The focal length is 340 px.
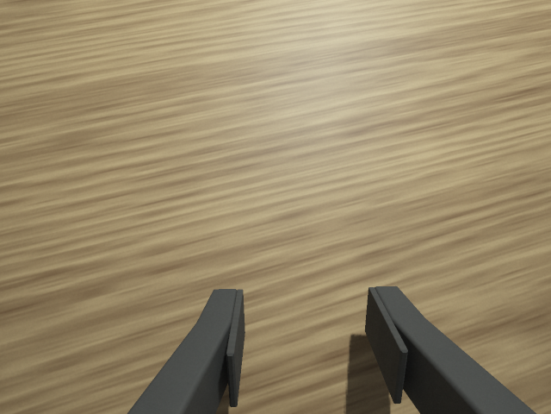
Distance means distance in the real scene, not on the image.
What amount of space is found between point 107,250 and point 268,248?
55 mm

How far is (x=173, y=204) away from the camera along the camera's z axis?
0.404ft

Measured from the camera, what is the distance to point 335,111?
0.141 meters

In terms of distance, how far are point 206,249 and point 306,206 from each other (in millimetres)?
40

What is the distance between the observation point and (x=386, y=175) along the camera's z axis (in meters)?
0.133

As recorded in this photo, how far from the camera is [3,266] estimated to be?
112 mm

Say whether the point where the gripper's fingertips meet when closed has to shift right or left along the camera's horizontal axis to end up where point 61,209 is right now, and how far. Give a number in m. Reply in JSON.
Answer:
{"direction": "left", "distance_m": 0.085}

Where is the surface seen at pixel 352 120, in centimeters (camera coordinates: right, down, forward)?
(3.2, -3.6, 14.0)

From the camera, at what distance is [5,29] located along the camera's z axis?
0.141 m

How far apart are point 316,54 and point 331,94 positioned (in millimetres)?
21

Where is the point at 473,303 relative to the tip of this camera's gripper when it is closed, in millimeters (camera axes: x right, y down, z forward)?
(60, 1, 12)

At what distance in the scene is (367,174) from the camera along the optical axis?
0.132m

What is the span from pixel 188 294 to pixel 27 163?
0.077 metres

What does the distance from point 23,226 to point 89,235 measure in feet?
0.074

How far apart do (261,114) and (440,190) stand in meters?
0.077

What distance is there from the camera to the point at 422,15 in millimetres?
161

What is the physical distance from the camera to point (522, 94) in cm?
15.0

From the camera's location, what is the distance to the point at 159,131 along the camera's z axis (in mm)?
132

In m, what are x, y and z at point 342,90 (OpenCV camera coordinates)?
(0.028, -0.049, 0.144)

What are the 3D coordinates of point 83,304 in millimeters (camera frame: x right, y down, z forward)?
(-62, 32, 110)

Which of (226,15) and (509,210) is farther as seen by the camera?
(226,15)

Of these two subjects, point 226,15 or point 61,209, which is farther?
point 226,15

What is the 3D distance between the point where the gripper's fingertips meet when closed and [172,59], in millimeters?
114
